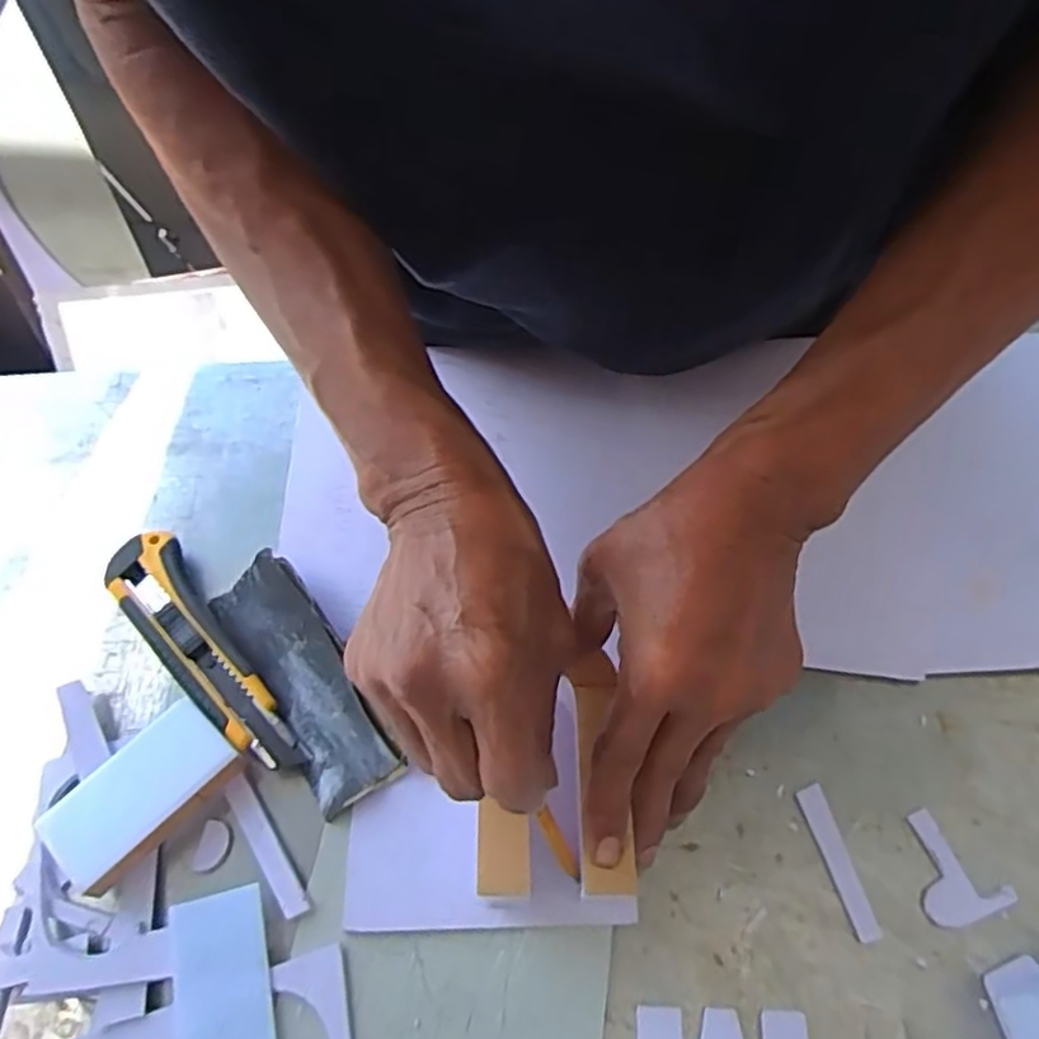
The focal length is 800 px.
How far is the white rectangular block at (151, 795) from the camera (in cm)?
37.0
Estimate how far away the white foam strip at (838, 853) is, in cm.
36.4
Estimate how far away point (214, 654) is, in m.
0.41
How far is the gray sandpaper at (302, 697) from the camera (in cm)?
40.2
